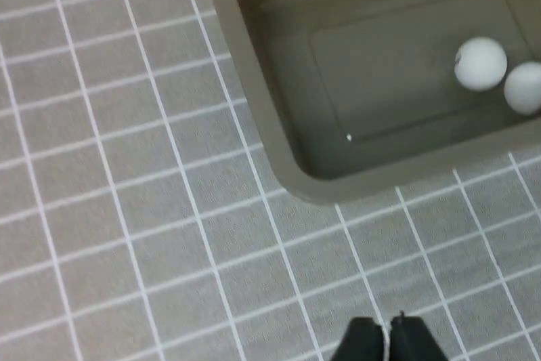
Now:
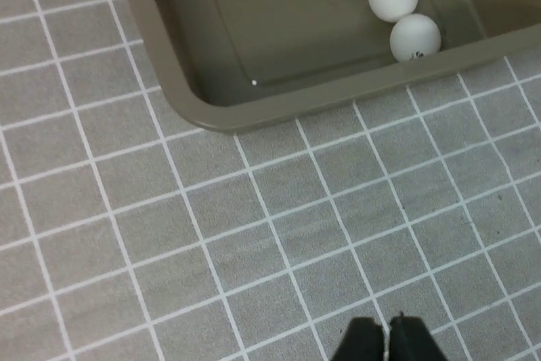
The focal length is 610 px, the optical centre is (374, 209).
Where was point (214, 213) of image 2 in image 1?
[310, 269]
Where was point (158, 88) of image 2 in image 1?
[259, 146]
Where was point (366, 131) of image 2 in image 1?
[460, 184]
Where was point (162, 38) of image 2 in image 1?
[268, 108]
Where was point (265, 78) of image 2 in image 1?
[361, 133]
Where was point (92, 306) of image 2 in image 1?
[197, 360]
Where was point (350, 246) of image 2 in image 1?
[443, 303]
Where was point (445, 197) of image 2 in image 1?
out of view
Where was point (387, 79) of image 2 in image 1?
[487, 144]
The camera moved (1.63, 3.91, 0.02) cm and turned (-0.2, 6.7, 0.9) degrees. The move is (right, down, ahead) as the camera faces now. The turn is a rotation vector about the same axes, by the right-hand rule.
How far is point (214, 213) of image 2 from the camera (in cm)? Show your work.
Same point in image 1: (310, 269)
Lens distortion: small
With the camera's turn undone = (310, 269) rotated by (0.2, -6.7, -0.9) degrees = (238, 270)
Disparity in y = 270 - 213 = 57 px
Pixels from centre = 270 - 209 = 61 px
Depth = (focal length * move down - pixels from centre * move ahead) / disparity = (610 * 3.91 - 61 * 0.02) / 57 = (2385.1 - 1.22) / 57 = 2383.88 / 57 = 41.8 cm
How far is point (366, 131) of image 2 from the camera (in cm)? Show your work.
Same point in image 1: (460, 184)
Lens distortion: small
With the camera's turn undone = (460, 184) rotated by (0.2, -6.7, -0.9) degrees = (388, 181)
Disparity in y = 181 - 131 = 50 px
Pixels from centre = 181 - 209 = -28 px
Depth = (focal length * move down - pixels from centre * move ahead) / disparity = (610 * 3.91 - (-28) * 0.02) / 50 = (2385.1 - (-0.56)) / 50 = 2385.66 / 50 = 47.7 cm
